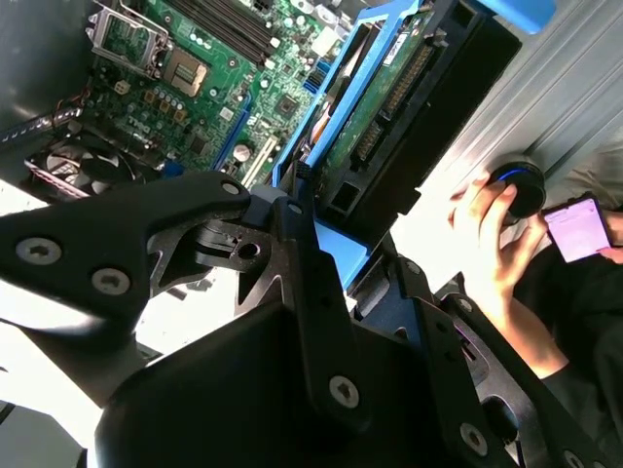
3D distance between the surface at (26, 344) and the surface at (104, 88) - 44 cm.
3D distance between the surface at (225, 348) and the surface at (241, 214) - 5 cm.
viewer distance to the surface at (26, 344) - 6 cm.
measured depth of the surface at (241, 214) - 11 cm.
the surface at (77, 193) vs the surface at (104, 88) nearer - The surface at (77, 193).
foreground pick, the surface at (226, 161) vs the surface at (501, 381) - The surface at (501, 381).
